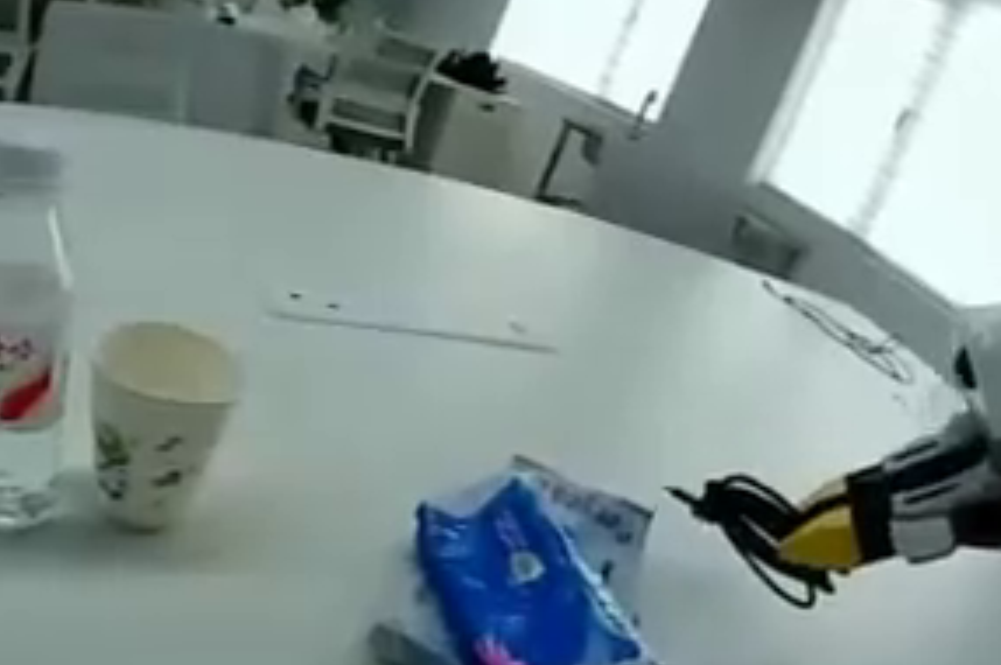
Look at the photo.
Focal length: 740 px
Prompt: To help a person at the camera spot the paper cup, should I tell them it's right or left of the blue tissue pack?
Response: Left

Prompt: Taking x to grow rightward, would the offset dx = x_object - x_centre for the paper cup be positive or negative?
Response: Negative

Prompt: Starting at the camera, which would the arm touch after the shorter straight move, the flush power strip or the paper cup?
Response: The paper cup

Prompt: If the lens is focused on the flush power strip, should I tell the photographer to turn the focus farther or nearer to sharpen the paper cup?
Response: Nearer

